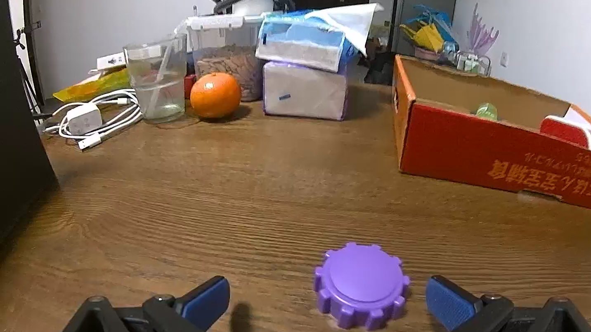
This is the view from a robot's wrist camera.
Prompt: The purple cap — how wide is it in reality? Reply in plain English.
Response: Something like 52 millimetres.

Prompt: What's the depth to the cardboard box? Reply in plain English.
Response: 255 millimetres from the camera.

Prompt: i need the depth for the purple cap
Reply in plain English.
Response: I'd say 161 millimetres.

